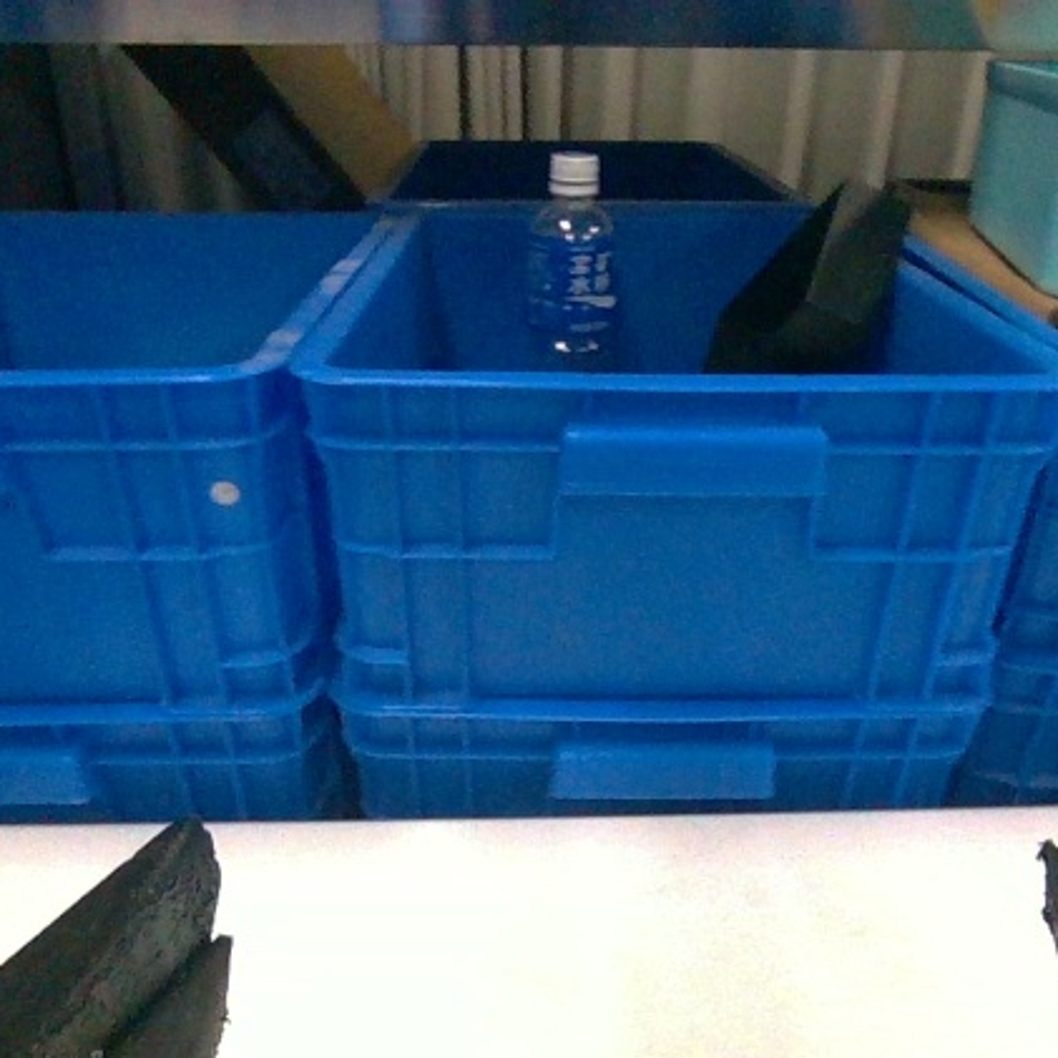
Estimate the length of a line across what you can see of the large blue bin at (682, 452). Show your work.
Actual span ~ 29.8 cm
Edge pixels: (321, 456), (1052, 448)
Span in the image = sqrt((1052 - 321)**2 + (456 - 448)**2) = 731 px
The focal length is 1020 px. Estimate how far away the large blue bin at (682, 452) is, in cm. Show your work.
Distance = focal length * actual span / span in the image = 1020 * 29.8 / 731 = 41.6 cm
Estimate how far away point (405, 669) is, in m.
0.458
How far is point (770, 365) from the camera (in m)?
0.639
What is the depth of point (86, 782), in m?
0.470
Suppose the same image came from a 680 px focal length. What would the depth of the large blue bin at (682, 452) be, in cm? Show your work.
Distance = focal length * actual span / span in the image = 680 * 29.8 / 731 = 27.7 cm
